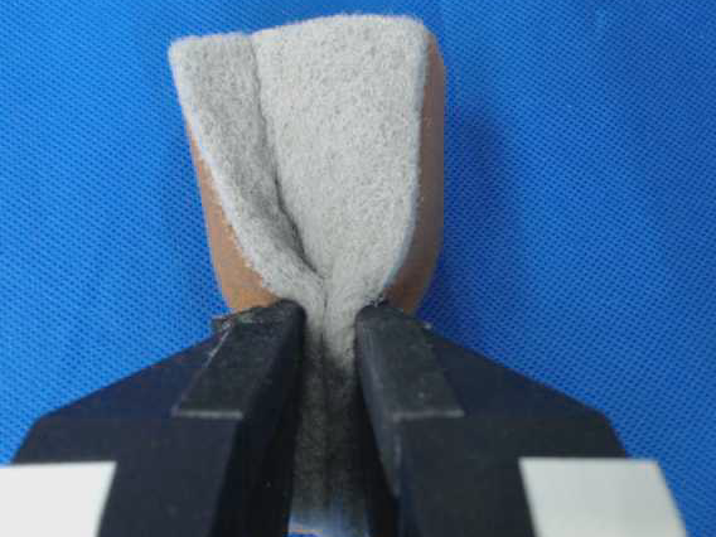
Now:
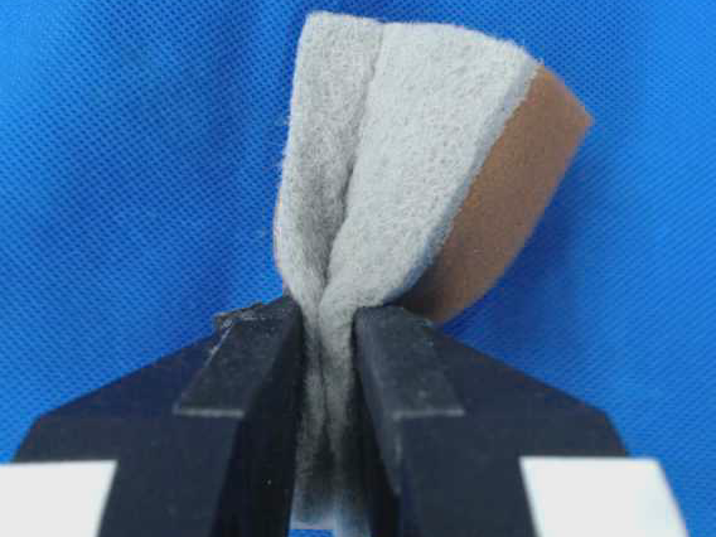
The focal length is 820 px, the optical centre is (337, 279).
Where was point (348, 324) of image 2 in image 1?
moved
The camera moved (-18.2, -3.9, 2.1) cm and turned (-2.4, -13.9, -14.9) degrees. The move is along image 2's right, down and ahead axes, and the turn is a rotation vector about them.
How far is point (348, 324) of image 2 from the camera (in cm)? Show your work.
In image 1: it moved, so can't triangulate
Depth by eye ≈ 13.8 cm
